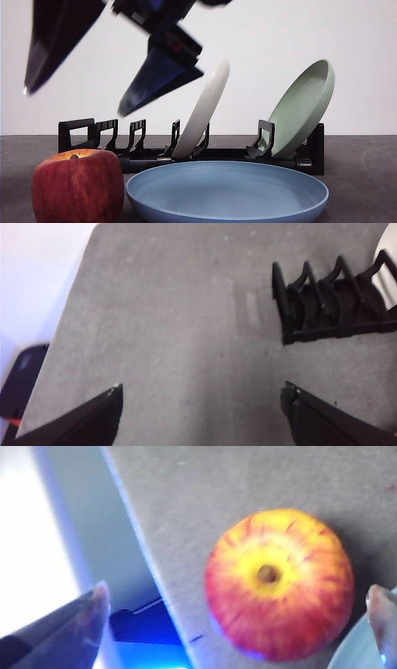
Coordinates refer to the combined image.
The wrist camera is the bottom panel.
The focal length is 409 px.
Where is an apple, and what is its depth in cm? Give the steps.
Position in the image: (279, 583)
Edge pixels: (279, 509), (279, 661)
Apparent span = 661 - 509 = 152 px
True span ≈ 6.7 cm
Distance from the camera = focal length * true span / apparent span = 409 * 6.7 / 152 = 18.0 cm
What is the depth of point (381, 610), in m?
0.10
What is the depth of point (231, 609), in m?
0.18
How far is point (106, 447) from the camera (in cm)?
28.1
